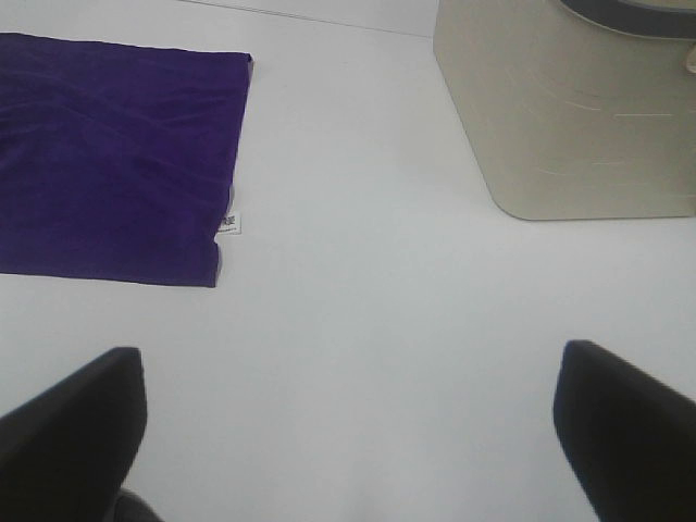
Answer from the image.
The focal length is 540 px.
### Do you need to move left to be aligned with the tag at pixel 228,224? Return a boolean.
true

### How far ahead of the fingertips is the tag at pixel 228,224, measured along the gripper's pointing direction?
About 0.332 m, forward only.

